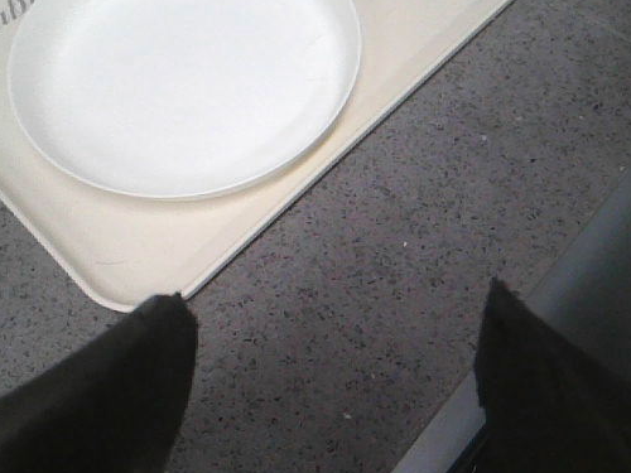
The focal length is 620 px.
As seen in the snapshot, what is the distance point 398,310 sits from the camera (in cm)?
28.4

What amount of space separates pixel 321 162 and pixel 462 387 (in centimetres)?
12.6

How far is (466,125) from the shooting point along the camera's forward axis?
32.3 centimetres

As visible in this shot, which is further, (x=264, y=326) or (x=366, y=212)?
(x=366, y=212)

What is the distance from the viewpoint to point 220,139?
321mm

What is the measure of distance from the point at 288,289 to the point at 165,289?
5.6 centimetres

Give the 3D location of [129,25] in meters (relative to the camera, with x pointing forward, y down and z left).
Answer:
(0.355, -0.121, 0.107)

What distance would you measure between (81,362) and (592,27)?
0.35m

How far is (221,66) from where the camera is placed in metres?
0.34

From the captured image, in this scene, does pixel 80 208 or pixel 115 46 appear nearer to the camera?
pixel 80 208

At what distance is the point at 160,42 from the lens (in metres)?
0.35

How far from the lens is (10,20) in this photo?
0.36m

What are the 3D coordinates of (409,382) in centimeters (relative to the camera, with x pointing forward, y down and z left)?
(27.1, 6.3, -4.1)

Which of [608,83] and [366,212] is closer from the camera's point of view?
[366,212]

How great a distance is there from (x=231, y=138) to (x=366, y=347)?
0.420ft

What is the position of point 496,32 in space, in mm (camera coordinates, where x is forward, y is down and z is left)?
(348, -118, -104)

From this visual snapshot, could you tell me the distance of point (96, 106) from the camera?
33.3 centimetres

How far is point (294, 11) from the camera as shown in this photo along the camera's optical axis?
353 millimetres

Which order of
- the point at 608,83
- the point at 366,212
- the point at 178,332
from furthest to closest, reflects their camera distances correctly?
1. the point at 608,83
2. the point at 366,212
3. the point at 178,332

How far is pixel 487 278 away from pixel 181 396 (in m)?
0.20

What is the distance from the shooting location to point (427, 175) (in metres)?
0.31

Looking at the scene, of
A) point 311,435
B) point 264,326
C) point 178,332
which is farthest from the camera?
point 264,326

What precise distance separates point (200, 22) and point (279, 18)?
0.05m
